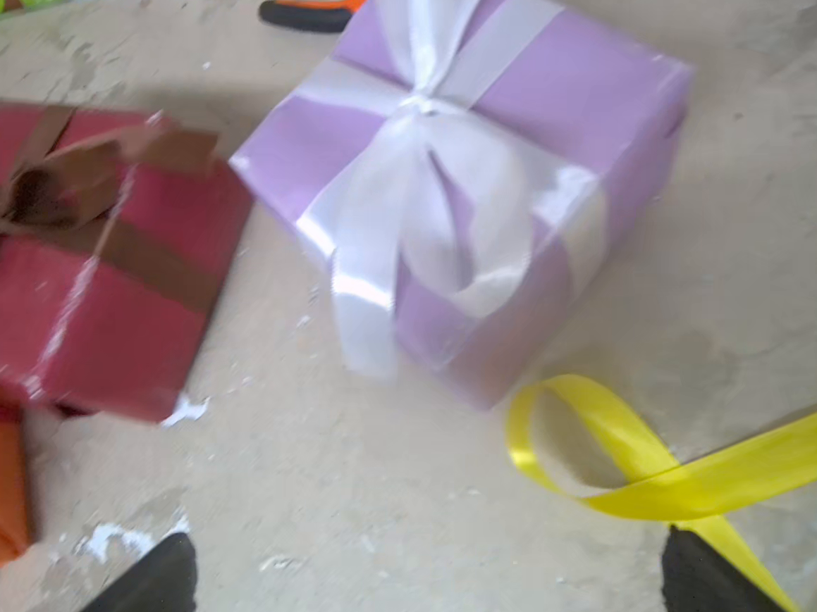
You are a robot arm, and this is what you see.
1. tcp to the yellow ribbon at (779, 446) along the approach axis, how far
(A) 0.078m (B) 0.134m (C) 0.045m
A
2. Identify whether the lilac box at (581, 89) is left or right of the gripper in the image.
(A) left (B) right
B
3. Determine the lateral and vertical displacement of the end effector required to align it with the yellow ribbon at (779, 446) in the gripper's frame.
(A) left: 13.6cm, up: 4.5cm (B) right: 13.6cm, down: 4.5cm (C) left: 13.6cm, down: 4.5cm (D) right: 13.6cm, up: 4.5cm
B
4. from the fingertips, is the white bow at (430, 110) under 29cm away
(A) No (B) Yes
B
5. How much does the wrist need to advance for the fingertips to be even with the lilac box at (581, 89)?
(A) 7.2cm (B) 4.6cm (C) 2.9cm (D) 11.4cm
D
